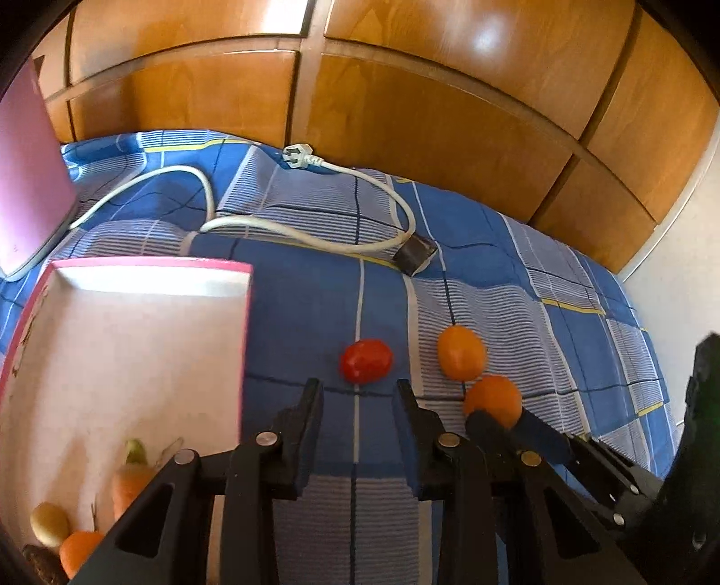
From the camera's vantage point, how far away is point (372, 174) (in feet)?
0.943

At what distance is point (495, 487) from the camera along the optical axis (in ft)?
0.209

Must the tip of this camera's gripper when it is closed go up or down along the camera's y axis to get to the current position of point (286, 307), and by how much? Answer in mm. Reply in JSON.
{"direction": "up", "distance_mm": 39}

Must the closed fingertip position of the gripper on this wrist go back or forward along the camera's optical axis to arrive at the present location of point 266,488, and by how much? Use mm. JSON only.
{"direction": "back", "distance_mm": 69}

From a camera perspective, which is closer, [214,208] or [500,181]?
[214,208]

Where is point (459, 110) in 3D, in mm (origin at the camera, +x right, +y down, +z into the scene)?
(121, -241, 247)

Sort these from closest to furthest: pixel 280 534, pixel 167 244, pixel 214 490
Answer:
pixel 214 490 → pixel 280 534 → pixel 167 244

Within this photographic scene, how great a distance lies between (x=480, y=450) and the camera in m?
0.071

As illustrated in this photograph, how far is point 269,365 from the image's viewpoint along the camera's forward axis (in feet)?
0.507

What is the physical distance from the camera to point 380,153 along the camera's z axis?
0.301 meters

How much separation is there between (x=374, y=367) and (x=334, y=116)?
0.282 m

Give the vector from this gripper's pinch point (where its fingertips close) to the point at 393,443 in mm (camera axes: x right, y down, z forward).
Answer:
(20, 40, 15)

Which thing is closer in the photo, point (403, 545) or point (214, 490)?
point (214, 490)

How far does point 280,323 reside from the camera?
171mm

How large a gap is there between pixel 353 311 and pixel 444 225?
16.1 centimetres

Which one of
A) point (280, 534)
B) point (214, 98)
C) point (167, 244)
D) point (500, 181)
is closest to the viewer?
point (280, 534)

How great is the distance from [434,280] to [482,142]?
0.718ft

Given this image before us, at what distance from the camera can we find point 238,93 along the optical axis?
0.725 feet

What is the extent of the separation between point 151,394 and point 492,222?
1.231 feet

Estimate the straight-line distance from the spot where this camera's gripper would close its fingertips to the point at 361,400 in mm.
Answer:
31

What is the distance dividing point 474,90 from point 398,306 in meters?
0.277

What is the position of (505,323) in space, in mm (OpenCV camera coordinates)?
(129, 9, 216)

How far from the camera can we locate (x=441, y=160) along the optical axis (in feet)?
1.001

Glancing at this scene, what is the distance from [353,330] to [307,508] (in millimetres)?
114

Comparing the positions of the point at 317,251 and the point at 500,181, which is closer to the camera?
the point at 317,251

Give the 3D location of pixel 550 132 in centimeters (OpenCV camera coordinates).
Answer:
(26.2, -24.7, 24.5)

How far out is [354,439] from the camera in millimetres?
143
